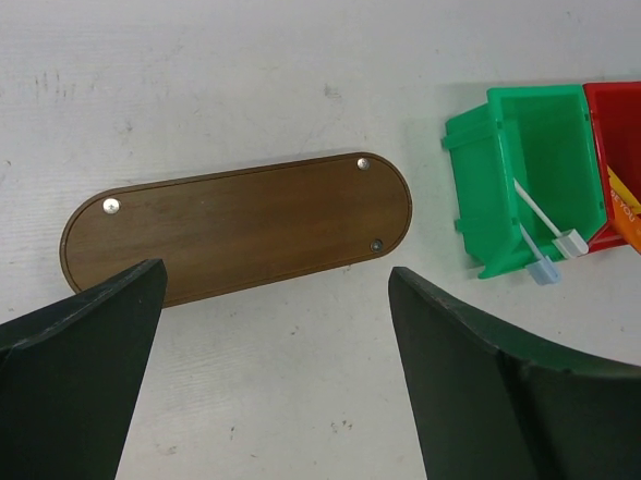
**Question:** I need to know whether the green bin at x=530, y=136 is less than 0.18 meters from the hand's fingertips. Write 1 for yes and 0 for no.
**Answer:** 0

